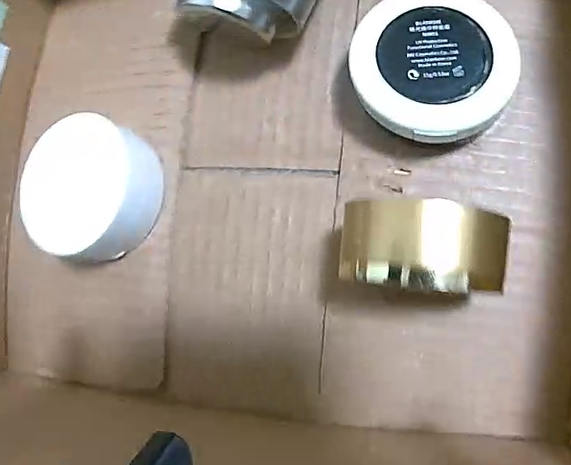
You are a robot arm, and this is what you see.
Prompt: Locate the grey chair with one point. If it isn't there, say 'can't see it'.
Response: can't see it

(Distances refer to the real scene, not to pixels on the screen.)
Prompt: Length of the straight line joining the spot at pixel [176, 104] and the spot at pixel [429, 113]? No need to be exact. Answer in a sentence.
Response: The distance of the spot at pixel [176, 104] from the spot at pixel [429, 113] is about 131 mm.

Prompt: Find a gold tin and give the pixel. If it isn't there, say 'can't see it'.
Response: [424, 249]

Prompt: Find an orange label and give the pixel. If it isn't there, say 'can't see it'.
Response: can't see it

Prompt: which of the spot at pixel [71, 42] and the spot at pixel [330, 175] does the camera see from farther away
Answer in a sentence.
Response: Of the spot at pixel [71, 42] and the spot at pixel [330, 175], the camera is farther from the spot at pixel [71, 42].

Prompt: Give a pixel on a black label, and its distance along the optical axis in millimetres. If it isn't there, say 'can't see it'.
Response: [434, 63], 192 mm

